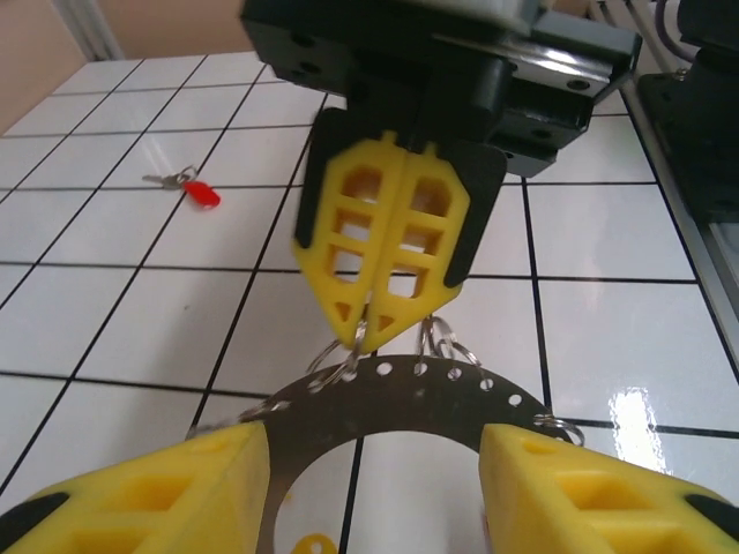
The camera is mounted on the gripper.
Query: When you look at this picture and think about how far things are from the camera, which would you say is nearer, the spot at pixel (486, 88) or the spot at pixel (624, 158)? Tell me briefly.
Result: The spot at pixel (486, 88) is in front.
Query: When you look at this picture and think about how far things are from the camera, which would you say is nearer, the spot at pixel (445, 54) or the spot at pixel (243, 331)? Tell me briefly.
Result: The spot at pixel (445, 54) is in front.
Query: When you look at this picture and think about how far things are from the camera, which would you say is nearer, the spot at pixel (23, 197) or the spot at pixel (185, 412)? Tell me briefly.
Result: The spot at pixel (185, 412) is in front.
